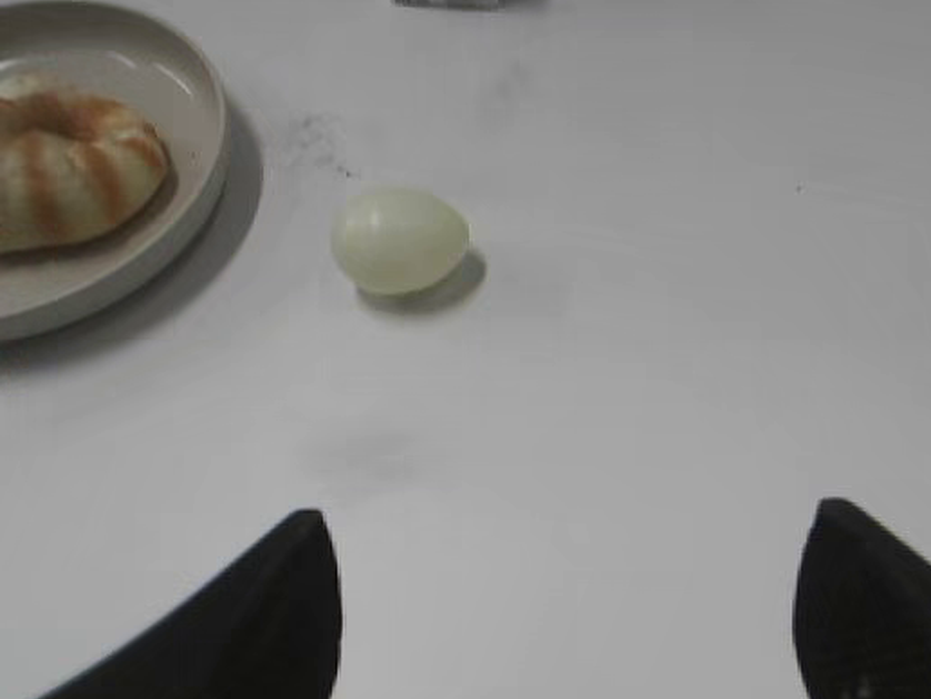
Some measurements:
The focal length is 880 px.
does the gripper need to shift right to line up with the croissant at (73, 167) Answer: no
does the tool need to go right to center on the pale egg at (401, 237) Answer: no
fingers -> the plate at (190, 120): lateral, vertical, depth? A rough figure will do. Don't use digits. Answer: left nineteen centimetres, up one centimetre and forward thirty-eight centimetres
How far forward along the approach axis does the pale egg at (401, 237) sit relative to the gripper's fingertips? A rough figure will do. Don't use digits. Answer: twenty-seven centimetres
